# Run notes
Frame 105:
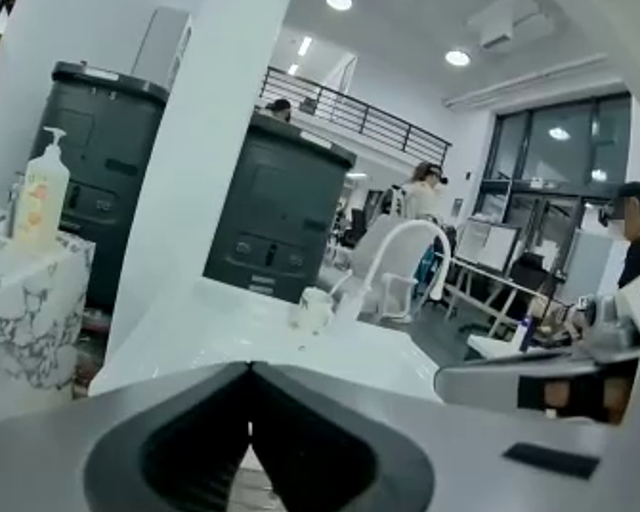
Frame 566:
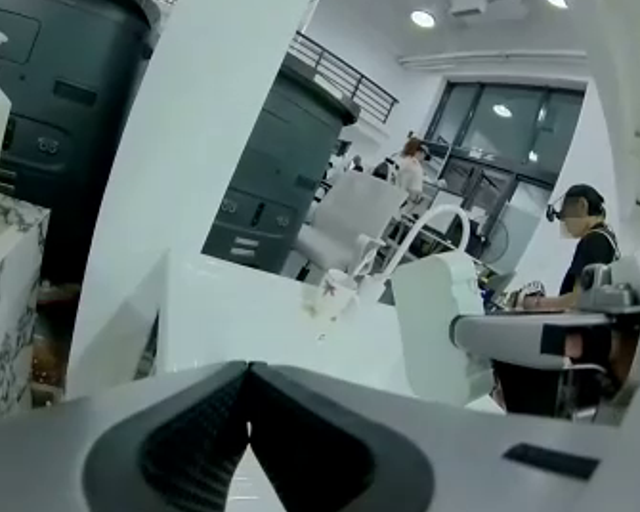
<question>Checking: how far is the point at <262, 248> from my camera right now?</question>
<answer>1.01 meters</answer>
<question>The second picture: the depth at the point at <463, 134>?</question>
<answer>6.01 meters</answer>
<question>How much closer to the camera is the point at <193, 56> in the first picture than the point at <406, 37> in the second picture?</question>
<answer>5.00 meters</answer>
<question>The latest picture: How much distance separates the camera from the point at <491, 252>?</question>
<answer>4.95 meters</answer>
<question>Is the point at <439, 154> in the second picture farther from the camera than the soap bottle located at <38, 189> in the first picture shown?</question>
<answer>yes</answer>
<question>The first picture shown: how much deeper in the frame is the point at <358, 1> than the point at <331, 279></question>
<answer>2.78 meters</answer>
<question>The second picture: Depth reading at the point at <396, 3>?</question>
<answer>4.74 meters</answer>
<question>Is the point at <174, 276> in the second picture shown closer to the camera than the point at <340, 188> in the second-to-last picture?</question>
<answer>yes</answer>
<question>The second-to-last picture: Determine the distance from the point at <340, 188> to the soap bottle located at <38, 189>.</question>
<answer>1.04 meters</answer>
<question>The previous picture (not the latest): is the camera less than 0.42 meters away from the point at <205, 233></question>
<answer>no</answer>
